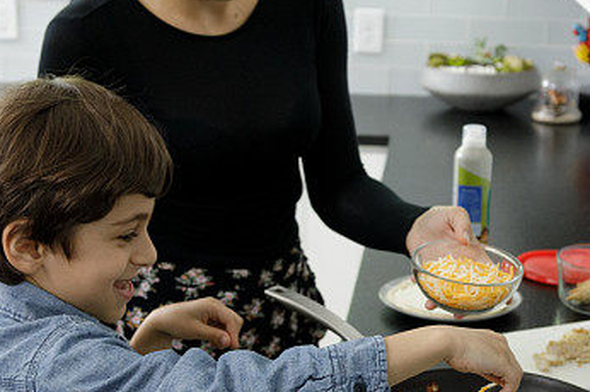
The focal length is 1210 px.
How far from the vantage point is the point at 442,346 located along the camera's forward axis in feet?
3.61

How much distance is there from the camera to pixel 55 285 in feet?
4.00

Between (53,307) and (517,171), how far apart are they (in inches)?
63.9

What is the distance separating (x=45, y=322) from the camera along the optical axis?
1.20 meters

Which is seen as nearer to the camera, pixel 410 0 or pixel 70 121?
pixel 70 121

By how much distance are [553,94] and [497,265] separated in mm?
1576

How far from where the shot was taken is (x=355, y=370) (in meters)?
1.07

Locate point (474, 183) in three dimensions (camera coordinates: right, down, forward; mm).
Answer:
(303, -22, 2014)

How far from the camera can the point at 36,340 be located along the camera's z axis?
1.18 meters

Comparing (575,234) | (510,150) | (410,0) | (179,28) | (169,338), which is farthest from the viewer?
(410,0)

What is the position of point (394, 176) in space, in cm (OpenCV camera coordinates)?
(22, -4, 260)

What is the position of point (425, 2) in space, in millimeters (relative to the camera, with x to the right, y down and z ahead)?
(374, -556, 3437)

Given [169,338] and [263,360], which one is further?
[169,338]

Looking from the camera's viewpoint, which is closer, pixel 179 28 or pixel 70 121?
pixel 70 121

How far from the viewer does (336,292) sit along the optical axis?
3160mm

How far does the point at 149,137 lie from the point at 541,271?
36.3 inches

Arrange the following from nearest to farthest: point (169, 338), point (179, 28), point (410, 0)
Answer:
point (169, 338) → point (179, 28) → point (410, 0)

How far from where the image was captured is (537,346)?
1643mm

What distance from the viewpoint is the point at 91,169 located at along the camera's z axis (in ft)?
3.87

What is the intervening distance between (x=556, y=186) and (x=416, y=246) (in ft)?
2.91

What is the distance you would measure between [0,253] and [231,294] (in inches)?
25.4

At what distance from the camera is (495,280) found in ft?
5.32

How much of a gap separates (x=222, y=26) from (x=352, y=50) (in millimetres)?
1708
